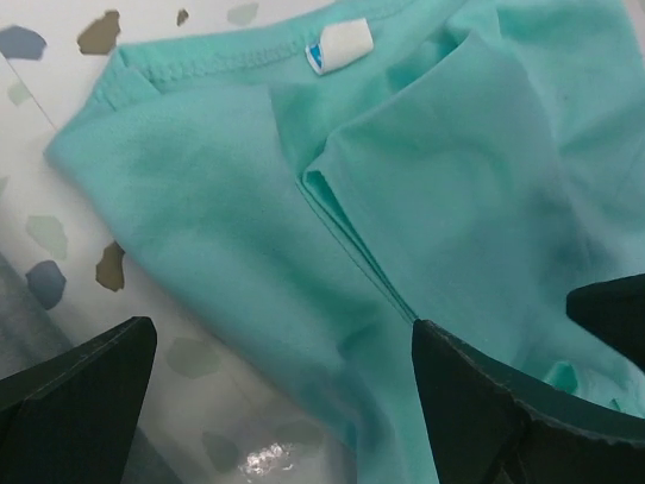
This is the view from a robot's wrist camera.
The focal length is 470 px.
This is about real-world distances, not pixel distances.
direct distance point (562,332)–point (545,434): 14.7 cm
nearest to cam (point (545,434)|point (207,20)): point (545,434)
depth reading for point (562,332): 19.8 cm
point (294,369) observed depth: 16.0 cm
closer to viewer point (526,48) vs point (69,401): point (69,401)
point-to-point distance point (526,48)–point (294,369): 16.9 cm
